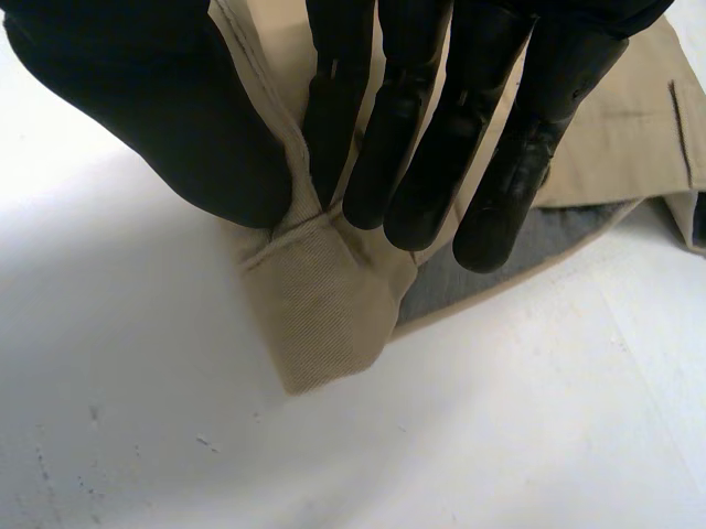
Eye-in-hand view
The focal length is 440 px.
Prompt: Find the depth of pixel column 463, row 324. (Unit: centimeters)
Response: Pixel column 463, row 324 sits about 18 cm away.

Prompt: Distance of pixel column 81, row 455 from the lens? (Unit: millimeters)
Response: 120 mm or so.

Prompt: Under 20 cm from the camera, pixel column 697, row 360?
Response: No.

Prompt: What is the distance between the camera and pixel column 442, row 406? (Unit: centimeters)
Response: It's 17 cm away.

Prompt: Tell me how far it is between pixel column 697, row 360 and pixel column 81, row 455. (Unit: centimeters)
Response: approx 30 cm

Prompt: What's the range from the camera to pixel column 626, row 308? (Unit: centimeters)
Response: 23 cm.

